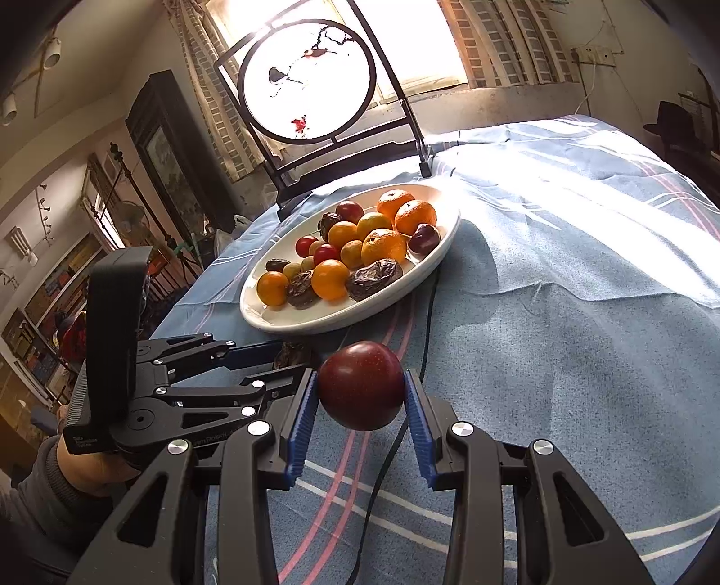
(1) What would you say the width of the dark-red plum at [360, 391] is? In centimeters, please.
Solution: 3.9
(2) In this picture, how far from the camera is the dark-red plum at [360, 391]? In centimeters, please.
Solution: 10.8
